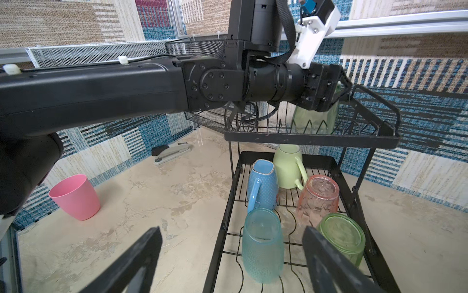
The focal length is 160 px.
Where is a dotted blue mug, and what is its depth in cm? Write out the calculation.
Location: (263, 185)
Edge pixels: (247, 186), (278, 184)
Apparent size = sqrt((278 - 247)**2 + (186 - 184)**2) = 31 px
Physical size ~ 7.3 cm
Distance from the camera = focal length * physical size / apparent size = 160 * 7.3 / 31 = 37.7 cm
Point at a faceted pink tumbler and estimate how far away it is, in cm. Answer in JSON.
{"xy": [317, 198], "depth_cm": 33.8}
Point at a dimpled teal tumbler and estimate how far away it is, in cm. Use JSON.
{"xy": [262, 246], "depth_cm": 25.0}
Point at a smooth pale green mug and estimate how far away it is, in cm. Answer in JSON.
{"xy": [287, 165], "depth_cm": 44.2}
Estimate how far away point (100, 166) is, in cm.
64.5
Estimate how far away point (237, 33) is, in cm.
21.4
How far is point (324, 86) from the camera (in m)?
0.26
